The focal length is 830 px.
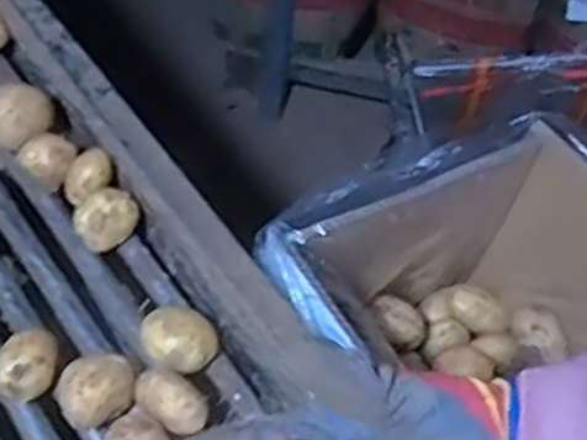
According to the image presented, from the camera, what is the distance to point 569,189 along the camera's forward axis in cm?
75.5

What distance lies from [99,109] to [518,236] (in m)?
0.413

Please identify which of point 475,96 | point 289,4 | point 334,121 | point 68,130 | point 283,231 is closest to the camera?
point 283,231

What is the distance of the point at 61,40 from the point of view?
2.174 ft

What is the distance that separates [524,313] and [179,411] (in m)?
0.350

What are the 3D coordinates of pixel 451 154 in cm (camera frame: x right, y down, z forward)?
(12.4, -5.1, 65.5)

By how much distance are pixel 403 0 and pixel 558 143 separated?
3.099 ft

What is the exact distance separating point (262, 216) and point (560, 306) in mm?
1274

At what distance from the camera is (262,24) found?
64.13 inches

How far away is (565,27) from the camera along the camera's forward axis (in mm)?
1502

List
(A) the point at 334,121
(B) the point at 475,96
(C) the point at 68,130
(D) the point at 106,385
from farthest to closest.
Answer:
(A) the point at 334,121 > (B) the point at 475,96 > (C) the point at 68,130 > (D) the point at 106,385

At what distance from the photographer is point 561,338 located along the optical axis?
0.728 meters

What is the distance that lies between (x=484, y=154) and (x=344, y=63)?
41.83 inches

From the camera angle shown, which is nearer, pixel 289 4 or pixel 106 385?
pixel 106 385

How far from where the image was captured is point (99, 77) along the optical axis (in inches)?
25.40

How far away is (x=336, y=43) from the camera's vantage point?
1.658m

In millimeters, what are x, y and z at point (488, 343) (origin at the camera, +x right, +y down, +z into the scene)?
(177, 112, 759)

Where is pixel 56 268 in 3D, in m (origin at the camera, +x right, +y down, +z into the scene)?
(-0.176, 0.036, 0.611)

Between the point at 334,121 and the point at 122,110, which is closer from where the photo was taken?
the point at 122,110

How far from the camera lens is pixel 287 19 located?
161.4cm

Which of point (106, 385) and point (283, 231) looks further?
point (283, 231)

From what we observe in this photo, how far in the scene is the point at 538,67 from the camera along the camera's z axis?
903mm

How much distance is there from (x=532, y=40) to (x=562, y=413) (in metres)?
1.310
